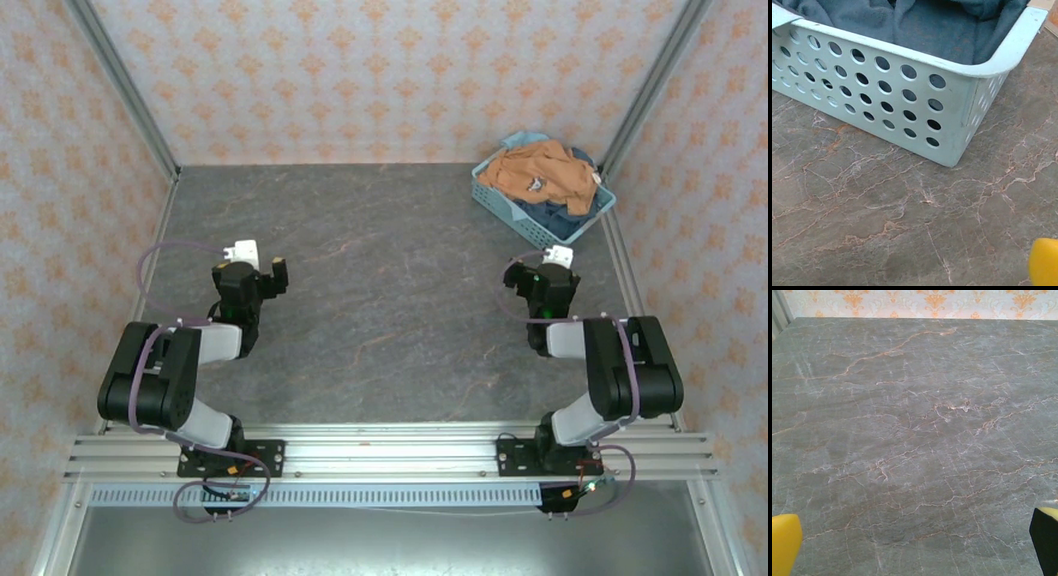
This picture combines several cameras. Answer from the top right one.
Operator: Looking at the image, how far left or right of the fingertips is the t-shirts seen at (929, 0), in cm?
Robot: right 3.0
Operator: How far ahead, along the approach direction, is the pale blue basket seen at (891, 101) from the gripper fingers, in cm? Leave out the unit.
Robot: 9.1
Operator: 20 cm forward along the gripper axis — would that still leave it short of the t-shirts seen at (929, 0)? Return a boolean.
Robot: False
